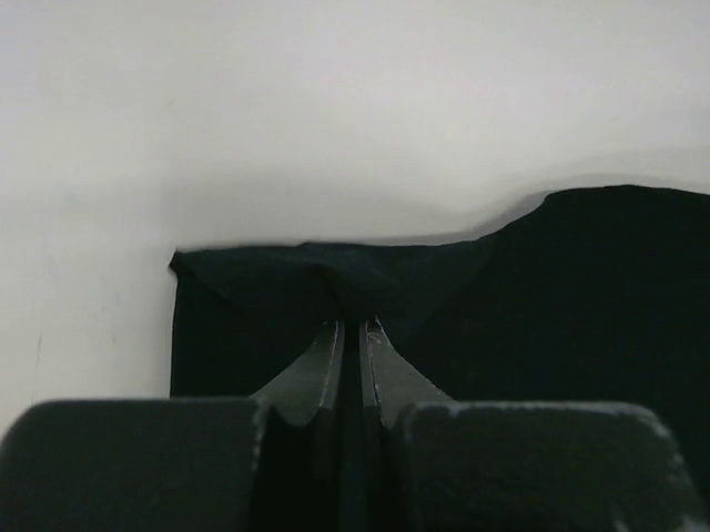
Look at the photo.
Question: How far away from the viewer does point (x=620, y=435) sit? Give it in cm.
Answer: 3.4 cm

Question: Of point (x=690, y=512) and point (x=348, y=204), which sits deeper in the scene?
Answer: point (x=348, y=204)

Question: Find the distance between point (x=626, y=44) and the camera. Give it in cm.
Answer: 35.5 cm

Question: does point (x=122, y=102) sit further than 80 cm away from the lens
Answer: no

